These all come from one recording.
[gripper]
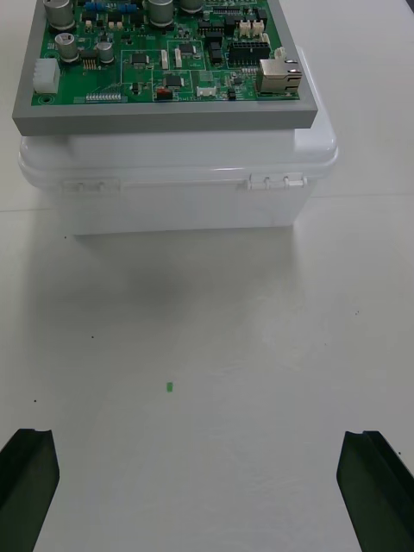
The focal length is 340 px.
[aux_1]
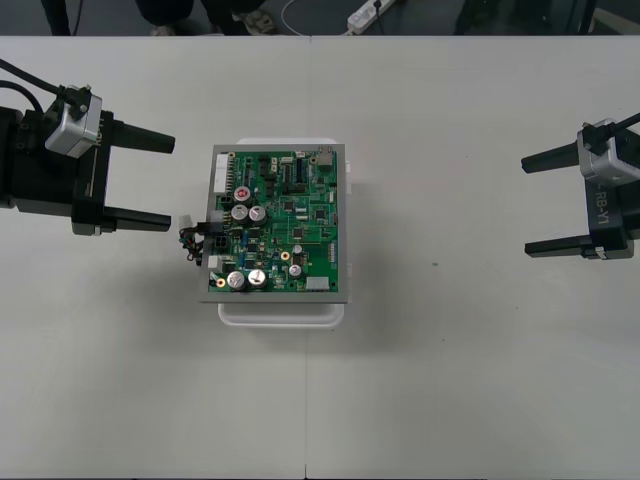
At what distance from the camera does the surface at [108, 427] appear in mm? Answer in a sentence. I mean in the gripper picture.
The surface at [108, 427] sits 277 millimeters from the camera.

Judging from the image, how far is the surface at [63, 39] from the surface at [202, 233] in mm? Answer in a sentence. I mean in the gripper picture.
Measured point to point, the surface at [63, 39] and the surface at [202, 233] are 202 millimeters apart.

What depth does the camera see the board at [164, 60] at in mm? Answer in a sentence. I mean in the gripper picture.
The picture puts the board at [164, 60] at a depth of 231 millimeters.

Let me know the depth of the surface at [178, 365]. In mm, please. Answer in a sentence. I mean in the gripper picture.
Looking through the camera, the surface at [178, 365] is about 302 millimeters away.

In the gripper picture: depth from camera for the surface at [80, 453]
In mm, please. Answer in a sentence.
Judging by eye, the surface at [80, 453] is 268 millimeters from the camera.

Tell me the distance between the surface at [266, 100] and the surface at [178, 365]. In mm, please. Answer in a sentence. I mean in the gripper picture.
In the real scene, the surface at [266, 100] and the surface at [178, 365] are separated by 220 millimeters, point to point.

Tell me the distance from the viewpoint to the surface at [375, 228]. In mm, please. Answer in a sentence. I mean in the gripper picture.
From the lens, the surface at [375, 228] is about 377 millimeters away.

